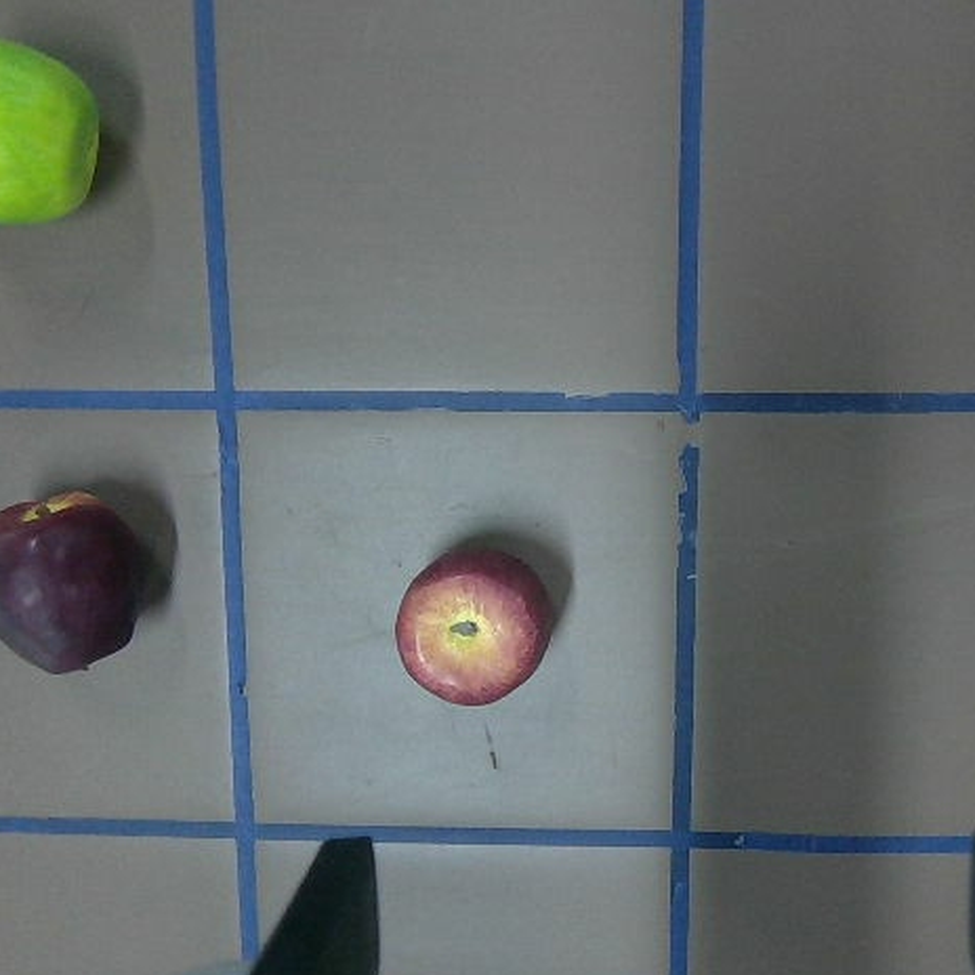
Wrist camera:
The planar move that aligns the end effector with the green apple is 27.4 cm to the left and 19.7 cm up.
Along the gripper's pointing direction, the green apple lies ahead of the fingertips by 29.1 cm.
